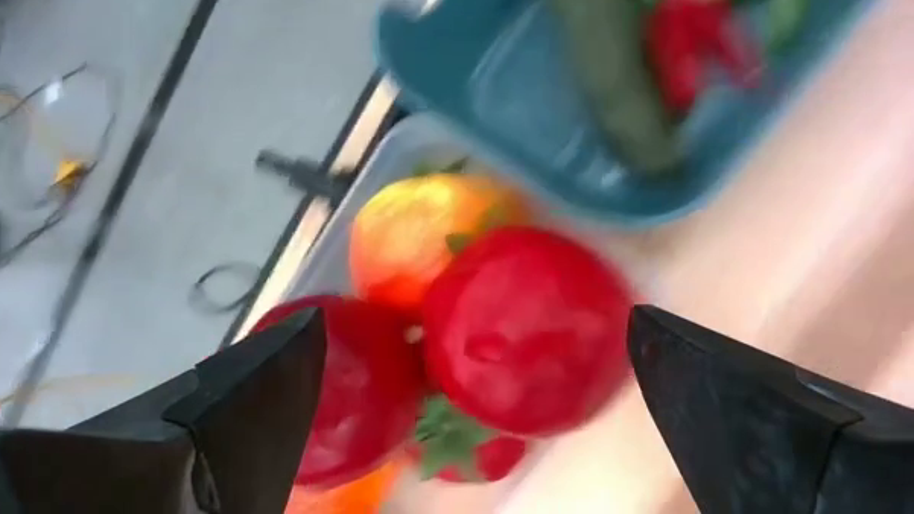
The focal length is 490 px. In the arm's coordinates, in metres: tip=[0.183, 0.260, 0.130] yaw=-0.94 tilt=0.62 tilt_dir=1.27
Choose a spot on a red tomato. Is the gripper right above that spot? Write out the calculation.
Red tomato: pixel (526, 301)
Where the gripper would land: (524, 326)
Error right in the image ≈ 0.001 m
Error up in the image ≈ 0.008 m
Image right, in the arm's axes = (cos(yaw), sin(yaw)) = (cos(-0.94), sin(-0.94)) = (0.590, -0.808)
Image up, in the arm's axes = (-sin(yaw), cos(yaw)) = (0.808, 0.590)
Move = error right · image right + error up · image up = 0.001 · (0.590, -0.808) + 0.008 · (0.808, 0.590) = (0.007, 0.004) m
New position = tip + move = (0.183, 0.260) + (0.007, 0.004) = (0.190, 0.264) m
Distance to move = √(0.007² + 0.004²) = 0.008 m
Lined up (within 0.02 m)? 0.008 < 0.02, so yes
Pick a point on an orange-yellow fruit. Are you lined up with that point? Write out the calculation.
Orange-yellow fruit: pixel (432, 207)
Where the gripper would land: (524, 326)
Error right in the image ≈ -0.038 m
Error up in the image ≈ 0.044 m
Image right, in the arm's axes = (cos(yaw), sin(yaw)) = (cos(-0.94), sin(-0.94)) = (0.590, -0.808)
Image up, in the arm's axes = (-sin(yaw), cos(yaw)) = (0.808, 0.590)
Move = error right · image right + error up · image up = -0.038 · (0.590, -0.808) + 0.044 · (0.808, 0.590) = (0.013, 0.057) m
New position = tip + move = (0.183, 0.260) + (0.013, 0.057) = (0.196, 0.317) m
Distance to move = √(0.013² + 0.057²) = 0.058 m
Lined up (within 0.02 m)? 0.058 ≥ 0.02, so no
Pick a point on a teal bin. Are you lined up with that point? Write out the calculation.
Teal bin: pixel (473, 60)
Where the gripper would land: (524, 326)
Error right in the image ≈ -0.039 m
Error up in the image ≈ 0.131 m
Image right, in the arm's axes = (cos(yaw), sin(yaw)) = (cos(-0.94), sin(-0.94)) = (0.590, -0.808)
Image up, in the arm's axes = (-sin(yaw), cos(yaw)) = (0.808, 0.590)
Move = error right · image right + error up · image up = -0.039 · (0.590, -0.808) + 0.131 · (0.808, 0.590) = (0.083, 0.109) m
New position = tip + move = (0.183, 0.260) + (0.083, 0.109) = (0.266, 0.369) m
Distance to move = √(0.083² + 0.109²) = 0.137 m
Lined up (within 0.02 m)? 0.137 ≥ 0.02, so no
